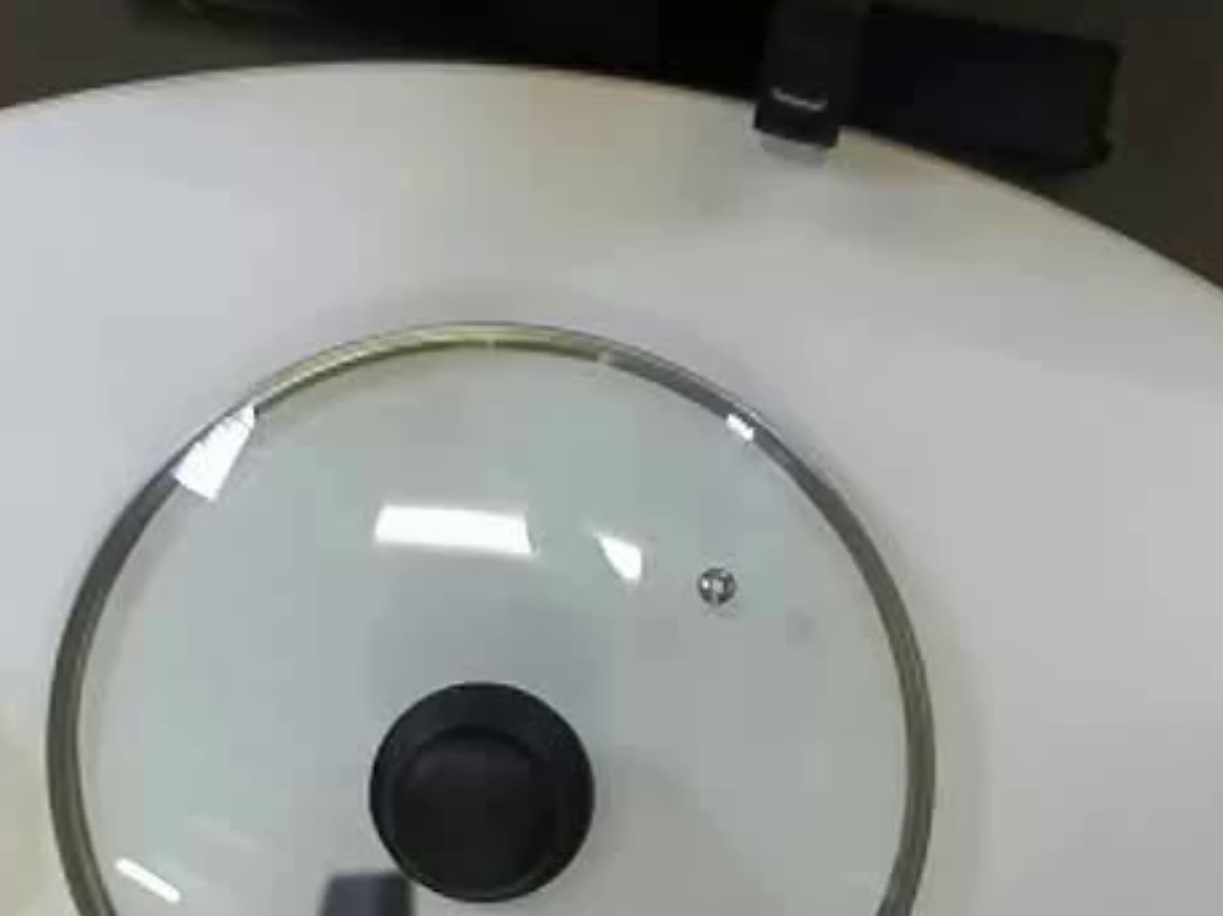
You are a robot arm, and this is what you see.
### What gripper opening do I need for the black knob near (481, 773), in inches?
That'd be about 2in.

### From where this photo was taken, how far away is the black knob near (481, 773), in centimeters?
The camera is 50cm from the black knob near (481, 773).

